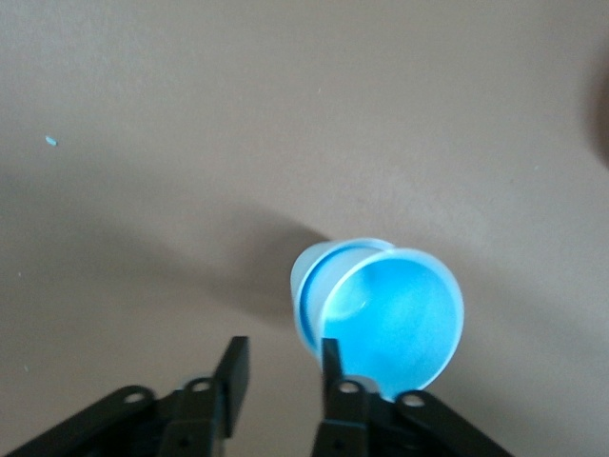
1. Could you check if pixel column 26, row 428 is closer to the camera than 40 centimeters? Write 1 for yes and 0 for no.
1
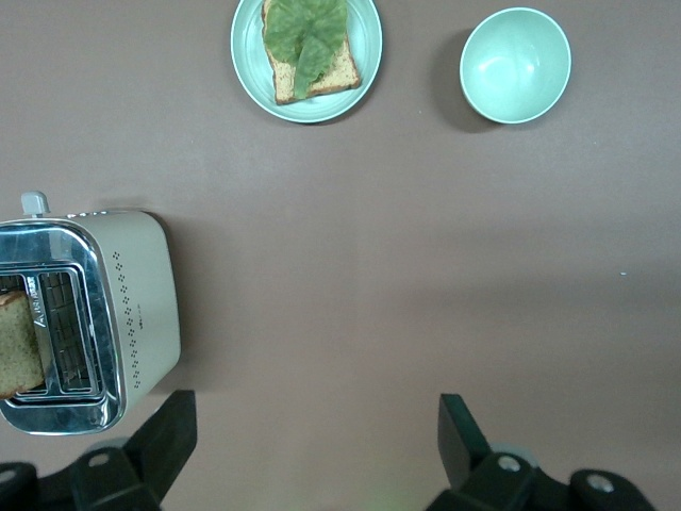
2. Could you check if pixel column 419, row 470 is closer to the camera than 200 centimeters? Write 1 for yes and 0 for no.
1
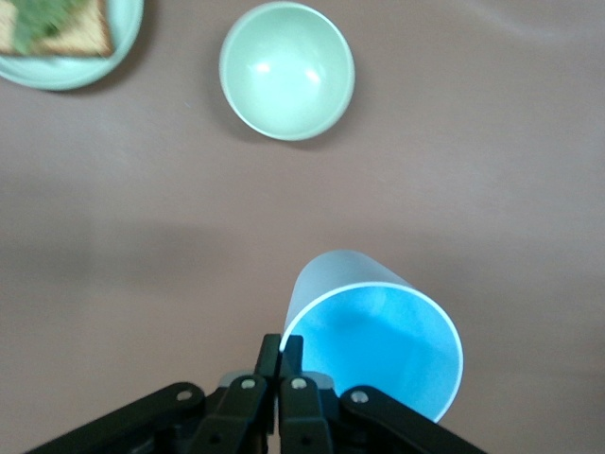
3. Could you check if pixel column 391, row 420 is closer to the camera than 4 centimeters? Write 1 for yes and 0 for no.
0
